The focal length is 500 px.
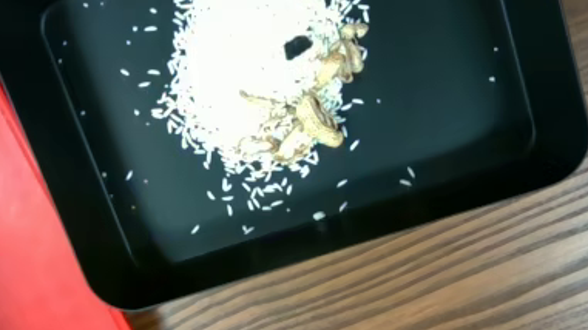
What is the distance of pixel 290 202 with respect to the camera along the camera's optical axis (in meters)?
0.29

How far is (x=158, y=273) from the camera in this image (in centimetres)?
29.9

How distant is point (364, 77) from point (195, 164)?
0.11m

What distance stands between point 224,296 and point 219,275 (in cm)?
3.1

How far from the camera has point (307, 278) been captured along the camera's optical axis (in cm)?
30.1

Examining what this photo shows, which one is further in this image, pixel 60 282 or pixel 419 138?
pixel 60 282

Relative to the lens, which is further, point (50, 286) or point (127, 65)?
point (50, 286)

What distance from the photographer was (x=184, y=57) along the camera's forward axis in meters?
0.28

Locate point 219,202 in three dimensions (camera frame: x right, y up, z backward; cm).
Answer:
(-4.3, -2.2, -29.4)

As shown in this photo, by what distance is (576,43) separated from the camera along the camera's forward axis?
0.895 feet

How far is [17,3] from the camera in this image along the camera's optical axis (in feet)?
0.87

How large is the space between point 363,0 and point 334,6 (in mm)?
16

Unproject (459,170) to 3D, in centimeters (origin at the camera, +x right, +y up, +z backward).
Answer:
(9.4, -0.3, -28.4)

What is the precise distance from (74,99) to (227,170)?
9.8cm

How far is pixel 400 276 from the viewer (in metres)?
0.30

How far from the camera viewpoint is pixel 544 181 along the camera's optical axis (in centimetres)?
25.5

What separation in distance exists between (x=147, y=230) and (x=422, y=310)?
0.17m

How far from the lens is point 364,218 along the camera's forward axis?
0.941 ft

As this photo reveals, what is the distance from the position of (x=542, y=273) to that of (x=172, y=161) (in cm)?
22.7

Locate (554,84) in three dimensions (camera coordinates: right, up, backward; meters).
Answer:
(0.131, 0.041, -0.254)

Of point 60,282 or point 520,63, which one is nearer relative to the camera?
point 520,63
